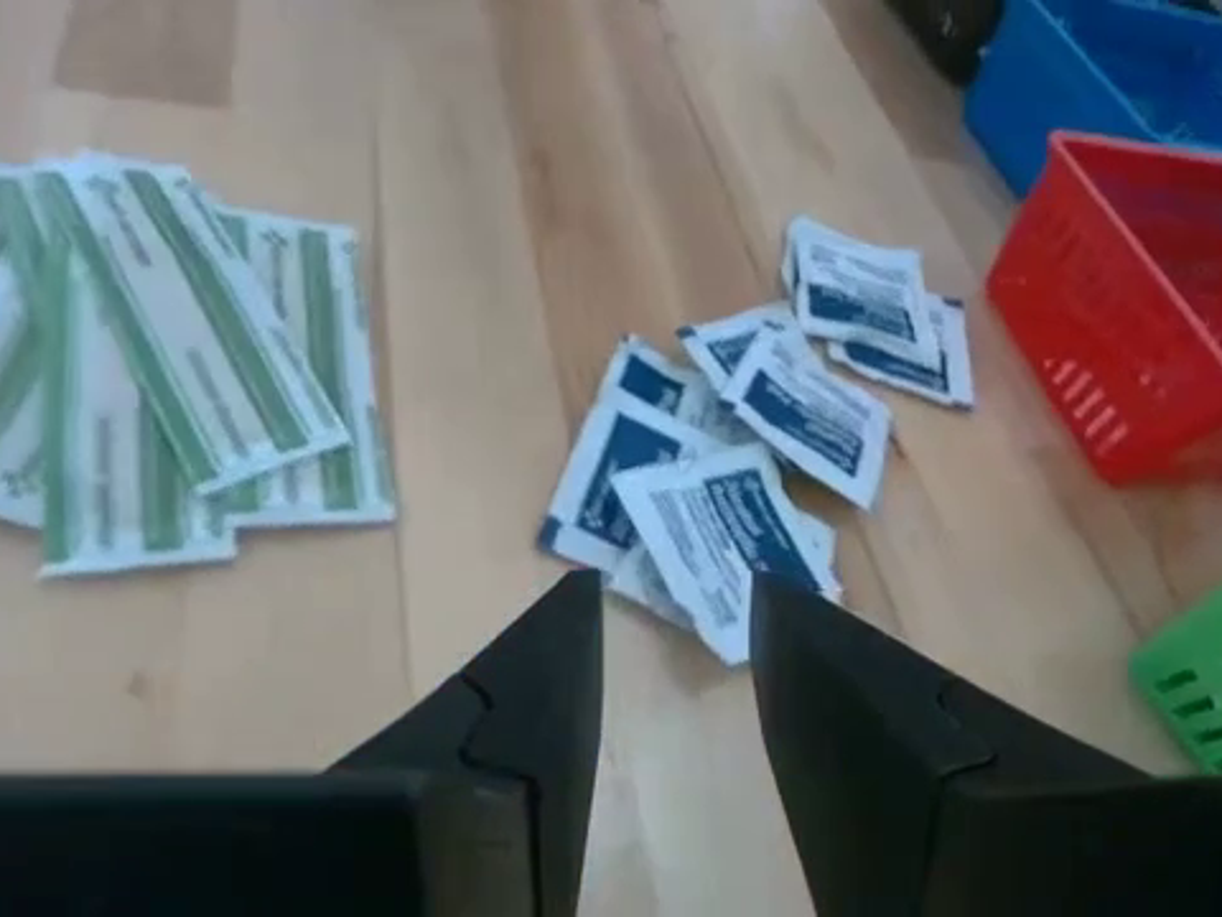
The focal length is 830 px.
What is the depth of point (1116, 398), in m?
0.255
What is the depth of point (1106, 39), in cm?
37.7
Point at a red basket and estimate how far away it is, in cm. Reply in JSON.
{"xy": [1200, 278], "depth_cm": 34.0}
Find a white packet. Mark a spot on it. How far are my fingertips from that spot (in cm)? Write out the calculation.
Where the fingertips would meet: at (680, 601), depth ≈ 10.9 cm
White packet: at (815, 416), depth ≈ 24.1 cm
Forward = object depth − fingertip depth = 24.1 − 10.9 = 13.2 cm
Right of the fingertips ≈ 5.3 cm
Down from the fingertips ≈ -3.2 cm
Straight-line distance = √(forward² + right² + down²) = √(13.2² + 5.3² + (-3.2)²) = 14.6 cm
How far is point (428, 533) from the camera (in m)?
0.188
